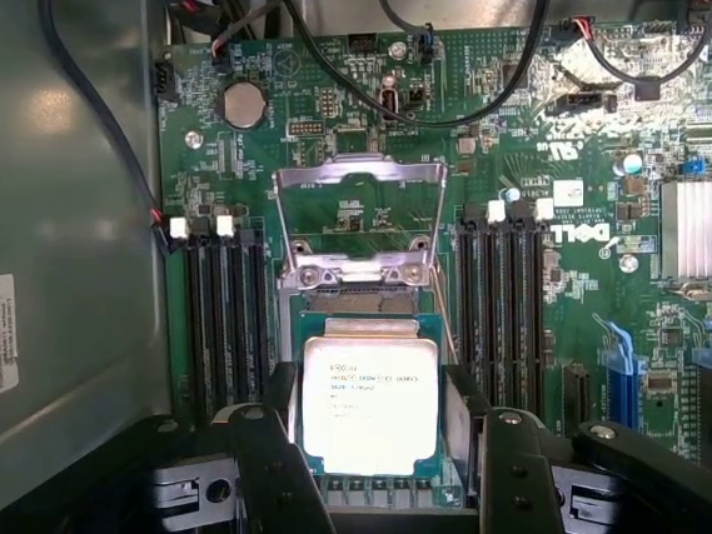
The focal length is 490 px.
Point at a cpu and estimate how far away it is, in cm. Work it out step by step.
Pixel: (371, 404)
Edges: (368, 475), (370, 315)
Apparent size = √((370 − 368)² + (475 − 315)²) = 160 px
Actual size ≈ 4.5 cm
Distance = focal length × actual size / apparent size = 490 × 4.5 / 160 = 13.8 cm
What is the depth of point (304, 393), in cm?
14.1
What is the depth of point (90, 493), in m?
0.079
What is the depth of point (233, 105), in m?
0.220
